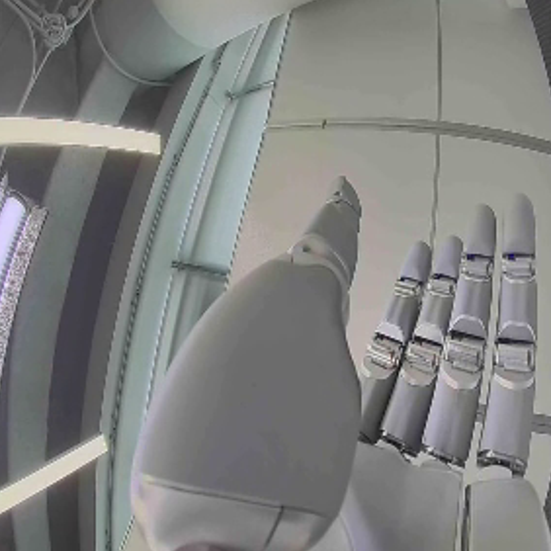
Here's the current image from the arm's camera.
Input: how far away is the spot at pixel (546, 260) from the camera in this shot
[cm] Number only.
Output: 63
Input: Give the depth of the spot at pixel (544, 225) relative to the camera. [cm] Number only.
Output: 64
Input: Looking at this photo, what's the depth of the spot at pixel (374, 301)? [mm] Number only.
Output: 920
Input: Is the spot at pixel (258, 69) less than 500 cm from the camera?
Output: Yep
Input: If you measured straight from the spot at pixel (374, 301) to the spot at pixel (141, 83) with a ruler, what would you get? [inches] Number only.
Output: 87
